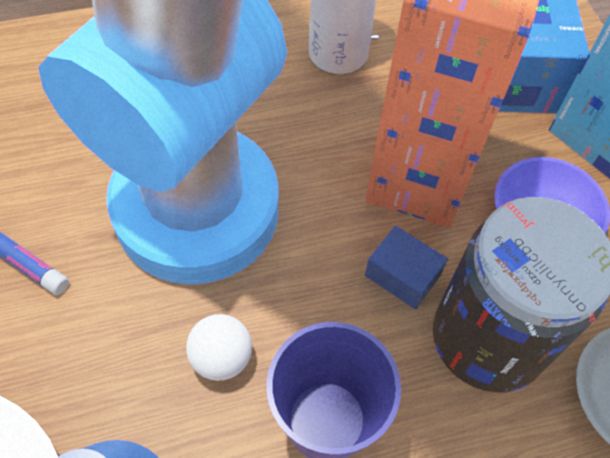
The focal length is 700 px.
How far is the block at pixel (405, 266) away from the marker at pixel (3, 245) (mm)? Return JSON.

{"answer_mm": 287}

How far is the jar at pixel (523, 293) from me, looking through this camera (mm)? Return JSON.

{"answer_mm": 370}

The block at pixel (405, 266) vs the spot at pixel (174, 124): how much deeper into the scene is the first (mm)? Return JSON.

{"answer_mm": 134}

Find the depth of the marker at pixel (3, 245). [mm] Return JSON.

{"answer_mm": 504}

Does the camera see the spot at pixel (436, 209) at a greater distance than the spot at pixel (460, 105)? Return JSON.

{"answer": true}

Estimate the distance between the camera and the spot at pixel (335, 336). [mm] Return JSON.

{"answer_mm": 420}

Give me the depth of the spot at pixel (326, 397). [mm] Return JSON.

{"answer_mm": 466}

For the log: distance between the spot at pixel (235, 94) and the jar at pixel (523, 293) (mm)? Return JSON.

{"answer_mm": 188}

